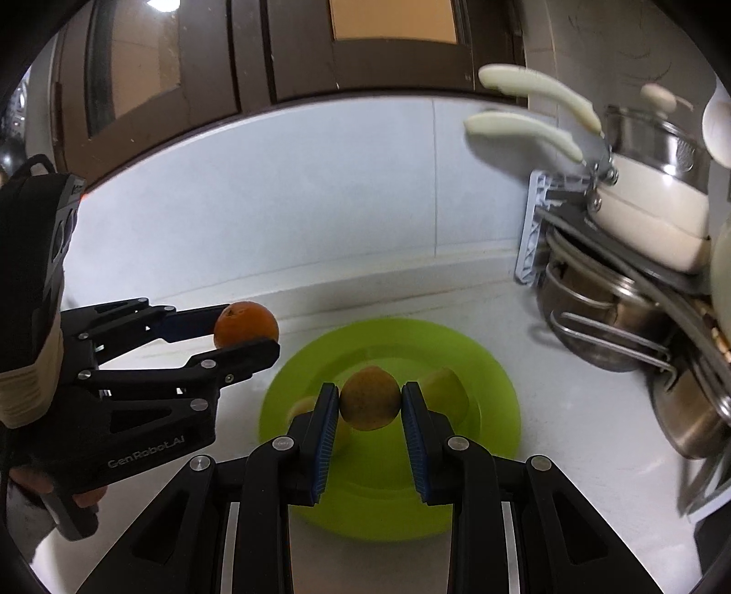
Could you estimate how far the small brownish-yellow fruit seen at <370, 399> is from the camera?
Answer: About 109 millimeters
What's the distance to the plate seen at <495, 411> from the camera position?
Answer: About 206 millimeters
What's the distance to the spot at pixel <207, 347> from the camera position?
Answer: About 320 millimeters
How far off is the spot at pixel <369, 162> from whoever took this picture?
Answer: About 266 millimeters
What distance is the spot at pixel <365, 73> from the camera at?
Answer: About 246 millimeters
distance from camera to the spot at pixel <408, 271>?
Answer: About 339 millimeters
